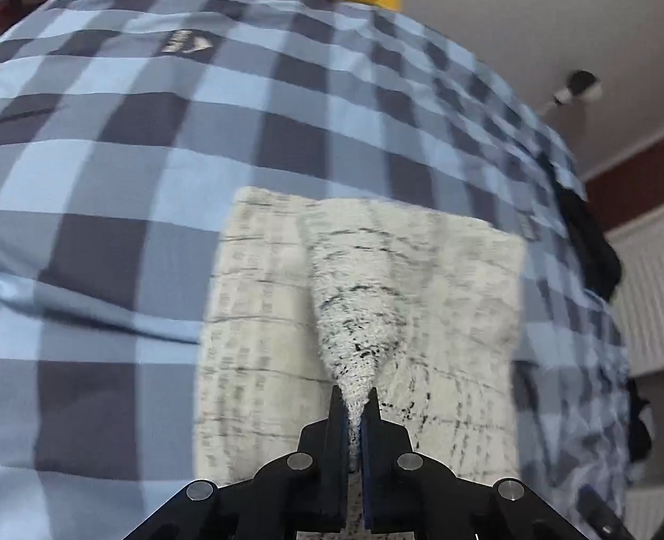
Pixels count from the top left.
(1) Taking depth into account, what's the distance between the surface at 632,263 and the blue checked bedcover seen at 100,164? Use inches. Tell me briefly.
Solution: Around 89.8 inches.
